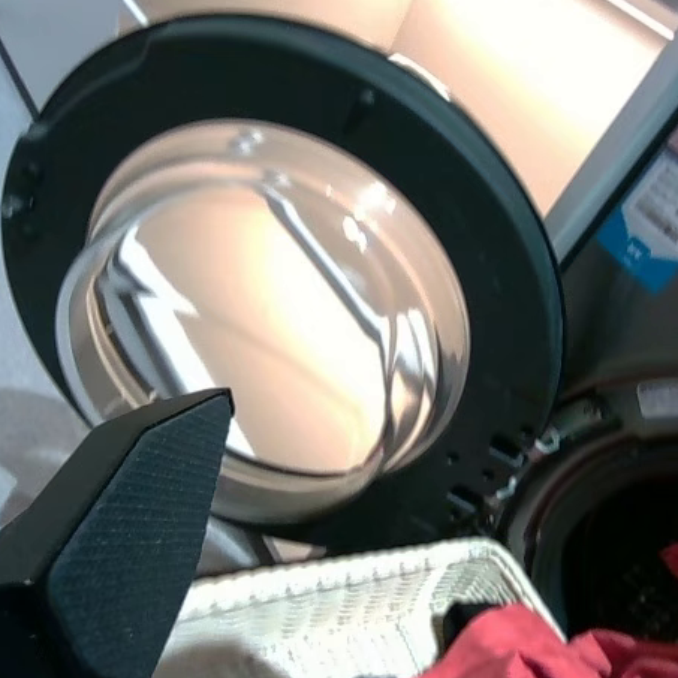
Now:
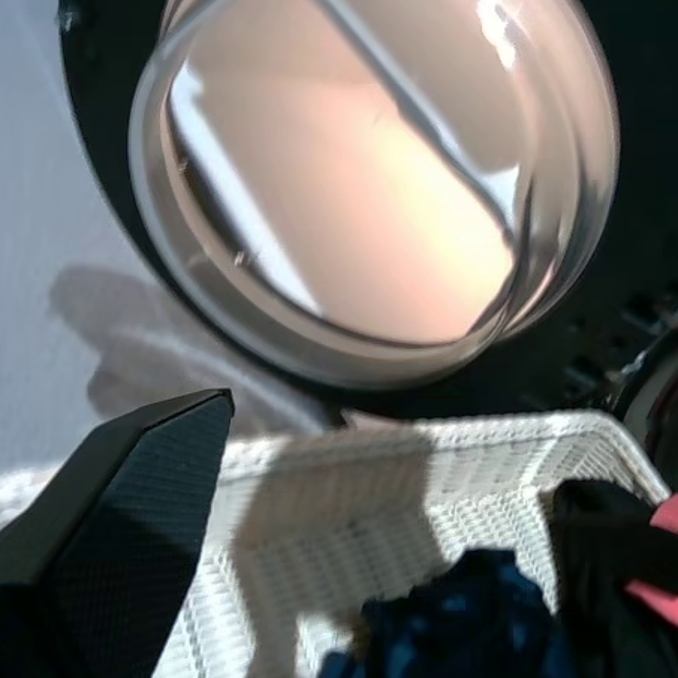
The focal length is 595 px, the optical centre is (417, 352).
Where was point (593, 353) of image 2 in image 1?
[470, 482]
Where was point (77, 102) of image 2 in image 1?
[10, 268]
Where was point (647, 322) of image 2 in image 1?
[510, 456]
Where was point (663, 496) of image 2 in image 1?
[539, 608]
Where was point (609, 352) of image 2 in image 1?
[483, 481]
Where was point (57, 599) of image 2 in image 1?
on the gripper
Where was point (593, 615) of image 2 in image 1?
out of view
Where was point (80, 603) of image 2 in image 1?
on the gripper
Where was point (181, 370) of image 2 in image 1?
hidden
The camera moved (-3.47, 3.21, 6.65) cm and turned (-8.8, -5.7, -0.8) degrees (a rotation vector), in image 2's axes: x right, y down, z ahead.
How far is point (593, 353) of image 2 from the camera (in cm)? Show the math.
Match in image 1: (470, 482)
Lens distortion: small
Without the rotation = (470, 482) rotated by (8.8, 5.7, 0.8) degrees = (528, 391)
Shift in x = 528 - 593 = -65 px
Pixels from centre = 528 - 417 = 111 px
Depth = (focal length × move right - pixels from centre × move ahead) / shift = (595 × (-3.47) - 111 × 6.65) / (-65) = (-2064.65 - 738.15) / (-65) = -2802.8 / (-65) = 43.1 cm
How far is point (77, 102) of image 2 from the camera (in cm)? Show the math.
Match in image 1: (10, 268)
Lens distortion: too large to triangulate
Estimated depth ≈ 40.7 cm
